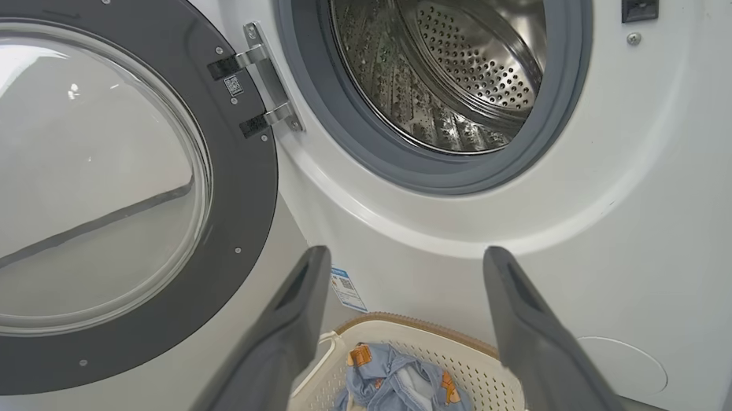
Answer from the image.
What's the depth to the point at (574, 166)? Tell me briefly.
Roughly 31.3cm from the viewpoint.
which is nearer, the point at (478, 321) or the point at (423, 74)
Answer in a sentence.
The point at (478, 321) is closer to the camera.
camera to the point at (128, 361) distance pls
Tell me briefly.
About 43.9cm from the camera.
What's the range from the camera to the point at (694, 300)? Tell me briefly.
29.5cm or so.
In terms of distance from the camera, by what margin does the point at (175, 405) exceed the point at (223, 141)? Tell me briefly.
25.0cm, approximately.
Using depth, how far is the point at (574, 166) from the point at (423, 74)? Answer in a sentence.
That's roughly 39.1cm.
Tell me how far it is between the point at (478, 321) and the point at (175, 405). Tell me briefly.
Estimated: 54.2cm.
